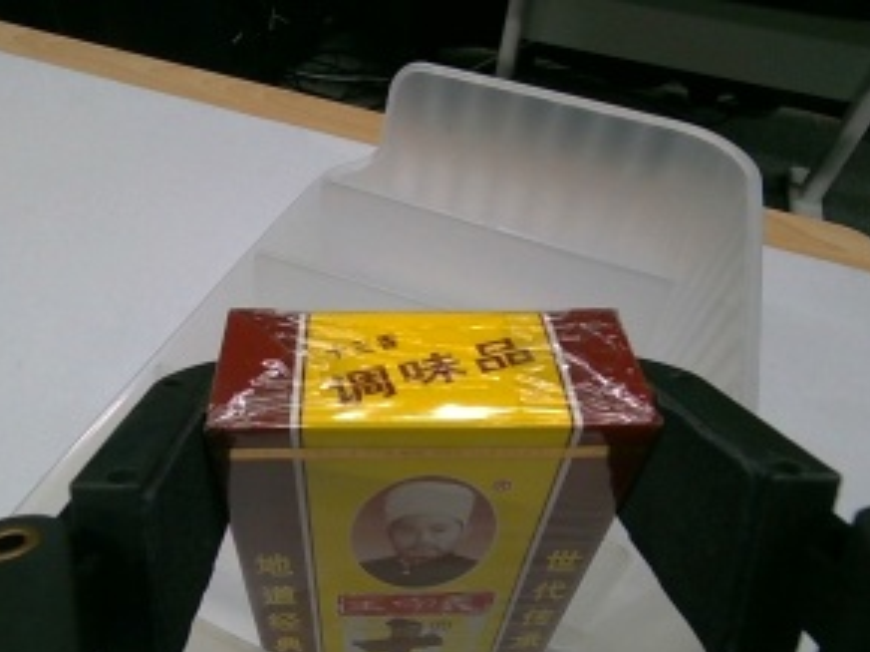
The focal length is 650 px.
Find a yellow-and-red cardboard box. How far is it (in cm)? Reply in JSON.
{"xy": [435, 435], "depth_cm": 7.4}
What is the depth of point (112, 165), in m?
0.343
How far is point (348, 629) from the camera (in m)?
0.105
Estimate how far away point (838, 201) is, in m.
1.588
